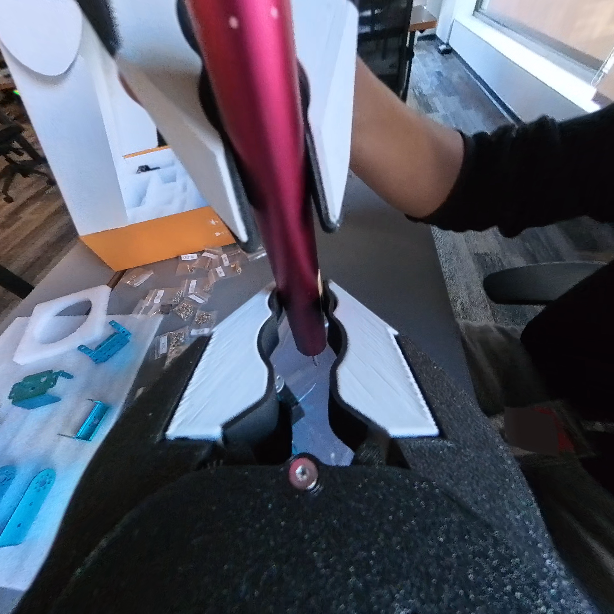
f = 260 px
camera to the grey worktop at (382, 252) distance pls
A: 0.45 m
B: 0.67 m
=> A
camera to the spot at pixel (488, 48) distance pls
A: 5.02 m
B: 9.23 m
C: 1.49 m
D: 2.73 m
=> D
camera to the red metal tube at (282, 186) distance pls
A: 0.07 m
B: 0.12 m
C: 0.21 m
=> A
camera to the white-and-orange box at (99, 172) distance pls
A: 0.37 m
B: 0.21 m
=> A
camera to the spot at pixel (535, 516) distance pls
A: 0.03 m
B: 0.05 m
=> B
